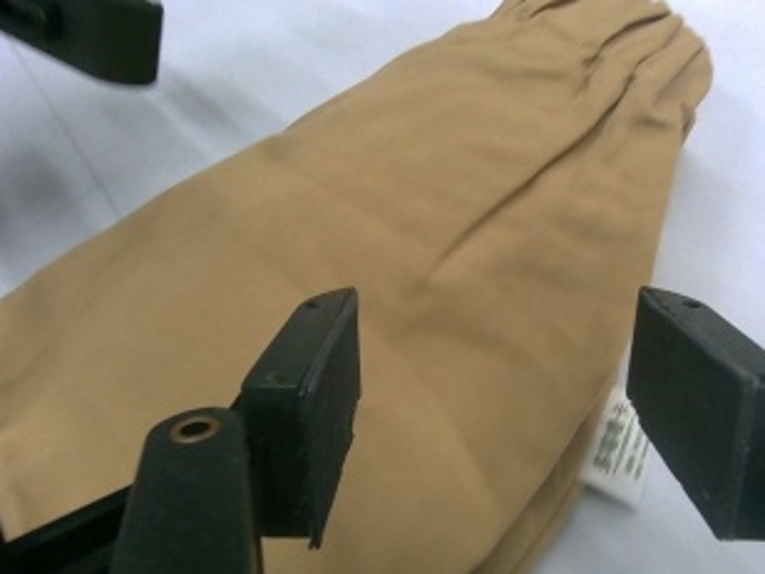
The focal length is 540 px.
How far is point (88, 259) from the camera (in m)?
0.192
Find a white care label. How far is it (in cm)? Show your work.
Position in the image: (612, 468)
Endpoints: (594, 436), (646, 453)
Size in pixels = sqrt((646 - 594)^2 + (453 - 436)^2) = 55 px
Physical size ≈ 1.4 cm
Depth = focal length * physical size / size in pixels = 540 * 1.4 / 55 = 13.7 cm
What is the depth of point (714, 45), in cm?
21.4
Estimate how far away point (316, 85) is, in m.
0.241
